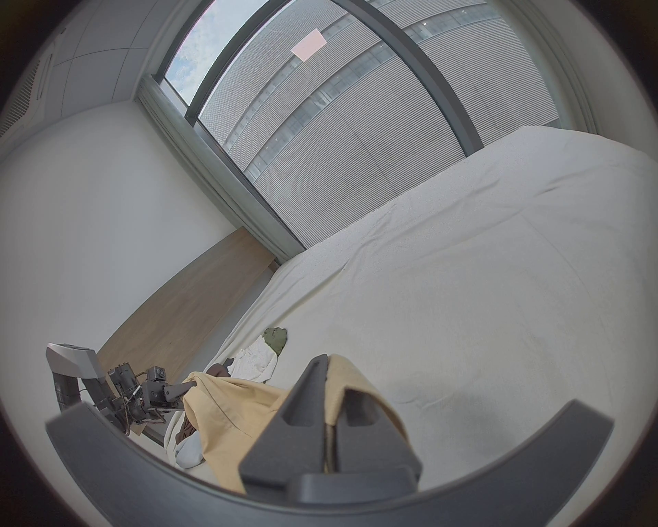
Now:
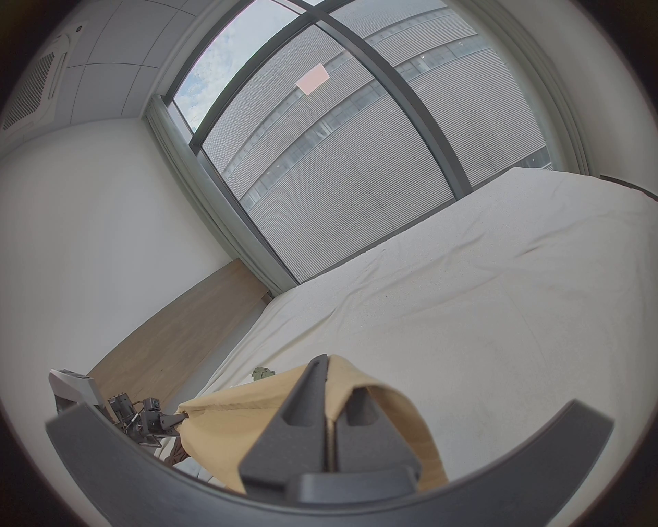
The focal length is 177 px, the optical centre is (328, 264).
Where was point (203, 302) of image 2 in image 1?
[209, 272]
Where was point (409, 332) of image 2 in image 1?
[432, 270]
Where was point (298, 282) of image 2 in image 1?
[306, 247]
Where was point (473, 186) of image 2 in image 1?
[484, 143]
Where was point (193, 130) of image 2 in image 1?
[188, 102]
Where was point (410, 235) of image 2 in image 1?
[421, 190]
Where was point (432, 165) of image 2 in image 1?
[441, 123]
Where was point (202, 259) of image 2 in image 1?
[207, 231]
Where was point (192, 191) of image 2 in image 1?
[192, 164]
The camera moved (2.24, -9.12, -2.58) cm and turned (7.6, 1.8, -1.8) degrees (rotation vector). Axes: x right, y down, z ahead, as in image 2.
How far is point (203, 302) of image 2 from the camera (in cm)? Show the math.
In image 1: (209, 272)
Lens distortion: too large to triangulate
Depth by eye ≈ 101.0 cm
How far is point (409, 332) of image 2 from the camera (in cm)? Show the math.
In image 1: (432, 270)
Lens distortion: too large to triangulate
Depth by eye ≈ 36.8 cm
